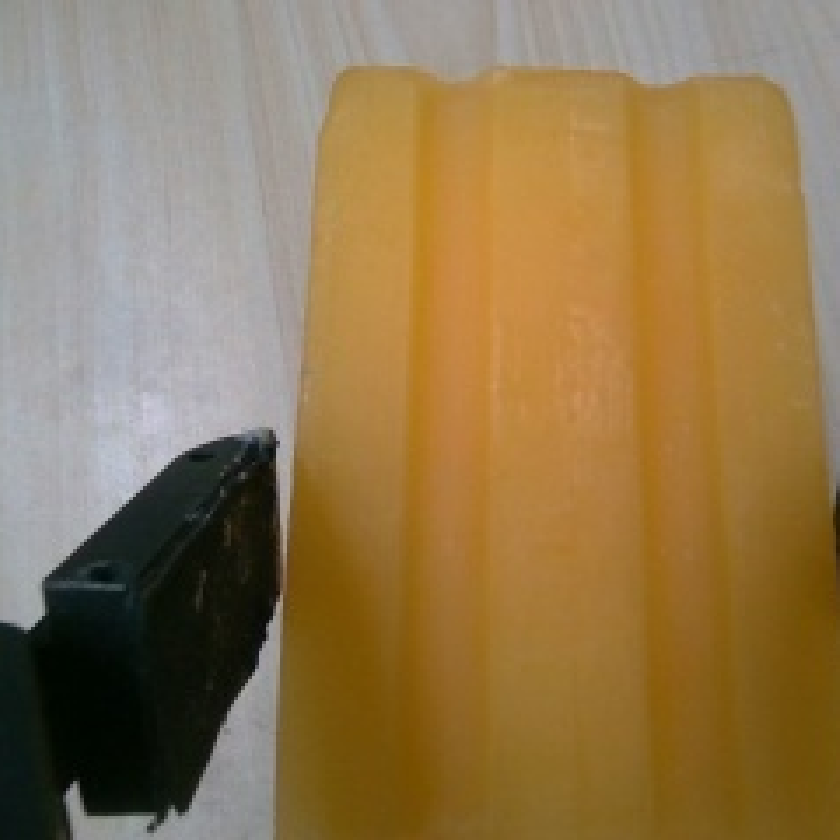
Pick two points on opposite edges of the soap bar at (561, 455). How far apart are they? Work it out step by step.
Actual size: about 6.1 cm
Edge pixels: (295, 455), (820, 455)
Size in the image = 820 - 295 = 525 px
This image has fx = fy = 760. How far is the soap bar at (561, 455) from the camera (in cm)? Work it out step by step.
Distance = focal length * actual size / size in the image = 760 * 6.1 / 525 = 8.8 cm
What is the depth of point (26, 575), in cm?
18.0
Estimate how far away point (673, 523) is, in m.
0.088
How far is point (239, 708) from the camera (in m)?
0.173
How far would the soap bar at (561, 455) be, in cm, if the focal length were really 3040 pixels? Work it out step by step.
Distance = focal length * actual size / size in the image = 3040 * 6.1 / 525 = 35.3 cm
